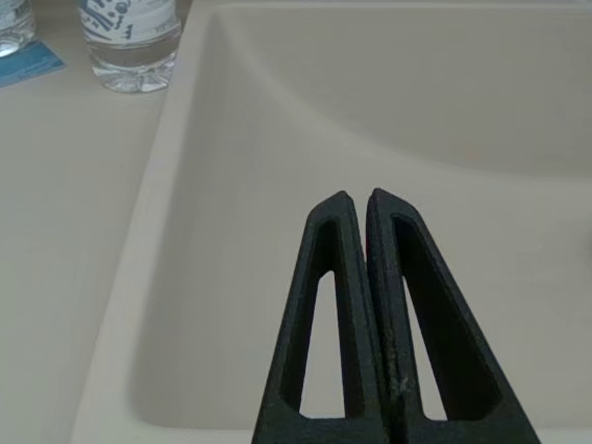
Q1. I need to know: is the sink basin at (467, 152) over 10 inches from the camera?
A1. Yep.

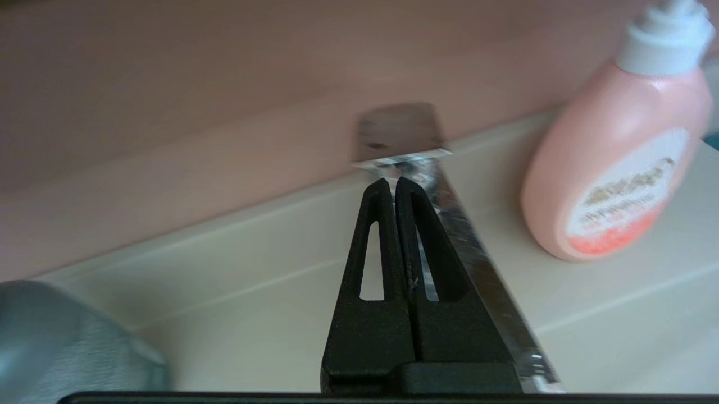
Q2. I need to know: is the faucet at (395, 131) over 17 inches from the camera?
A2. Nope.

